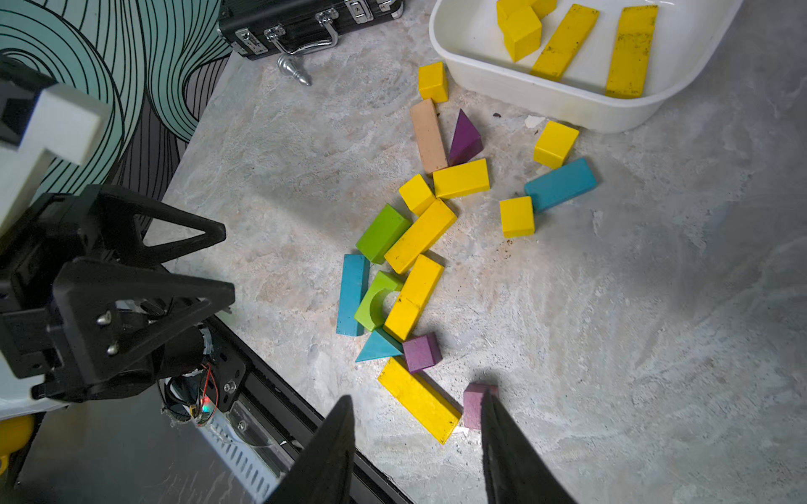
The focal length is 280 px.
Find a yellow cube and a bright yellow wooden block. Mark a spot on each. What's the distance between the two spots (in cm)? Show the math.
Yellow cube: pixel (556, 140), depth ~ 27.7 cm
Bright yellow wooden block: pixel (416, 394), depth ~ 29.2 cm
Difference across the image ~ 27.4 cm
Depth difference = 29.2 - 27.7 = 1.5 cm
Total distance = sqrt(difference across the image**2 + depth difference**2) = sqrt(27.4**2 + 1.5**2) = 27.4 cm
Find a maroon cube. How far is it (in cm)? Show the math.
Location: (421, 350)
Edges: (404, 357), (438, 347)
Span in the image = sqrt((438 - 404)**2 + (357 - 347)**2) = 35 px
Real span ~ 3.6 cm
Distance = focal length * real span / span in the image = 280 * 3.6 / 35 = 28.8 cm
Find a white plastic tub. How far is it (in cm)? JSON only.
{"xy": [693, 23], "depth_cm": 26.7}
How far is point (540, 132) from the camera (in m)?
0.312
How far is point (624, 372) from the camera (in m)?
0.253
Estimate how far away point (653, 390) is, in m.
0.245
